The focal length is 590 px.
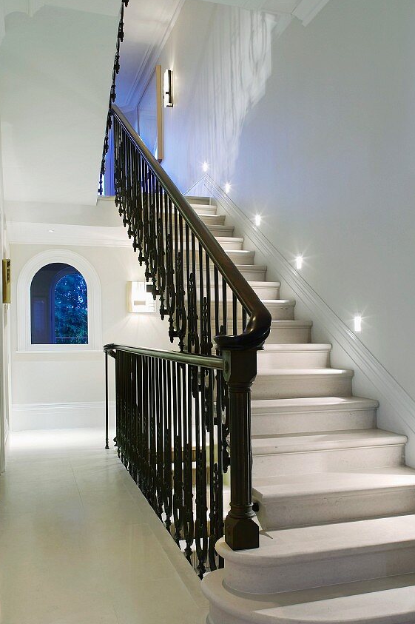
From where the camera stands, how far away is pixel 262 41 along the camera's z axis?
5.34 m

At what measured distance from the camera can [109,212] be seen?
7.10m

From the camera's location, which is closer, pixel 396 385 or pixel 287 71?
pixel 396 385

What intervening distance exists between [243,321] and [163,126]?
696 centimetres

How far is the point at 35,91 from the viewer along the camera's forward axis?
176 inches

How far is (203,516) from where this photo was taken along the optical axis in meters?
2.74

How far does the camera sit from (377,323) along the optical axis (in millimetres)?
3564

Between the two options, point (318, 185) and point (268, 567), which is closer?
point (268, 567)

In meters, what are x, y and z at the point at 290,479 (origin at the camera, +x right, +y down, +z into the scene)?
(0.41, 0.82, 2.93)

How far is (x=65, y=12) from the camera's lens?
12.3ft

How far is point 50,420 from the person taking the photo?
743 cm

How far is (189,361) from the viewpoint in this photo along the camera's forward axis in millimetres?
2847

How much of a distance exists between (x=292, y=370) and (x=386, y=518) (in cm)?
120

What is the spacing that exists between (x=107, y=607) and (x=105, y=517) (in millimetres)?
1196

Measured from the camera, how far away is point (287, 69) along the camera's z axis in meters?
4.81

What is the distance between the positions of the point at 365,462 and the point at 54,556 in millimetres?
1672

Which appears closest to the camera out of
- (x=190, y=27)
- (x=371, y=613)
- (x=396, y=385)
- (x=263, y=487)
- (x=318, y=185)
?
(x=371, y=613)

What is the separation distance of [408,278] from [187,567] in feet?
6.19

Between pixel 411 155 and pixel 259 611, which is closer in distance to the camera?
pixel 259 611

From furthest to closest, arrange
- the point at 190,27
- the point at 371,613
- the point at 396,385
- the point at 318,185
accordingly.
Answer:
1. the point at 190,27
2. the point at 318,185
3. the point at 396,385
4. the point at 371,613

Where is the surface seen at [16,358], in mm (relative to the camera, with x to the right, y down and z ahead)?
(-2346, 570, 7441)

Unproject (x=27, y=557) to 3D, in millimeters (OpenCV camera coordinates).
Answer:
(-906, 1230, 3064)

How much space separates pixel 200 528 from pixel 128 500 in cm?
138
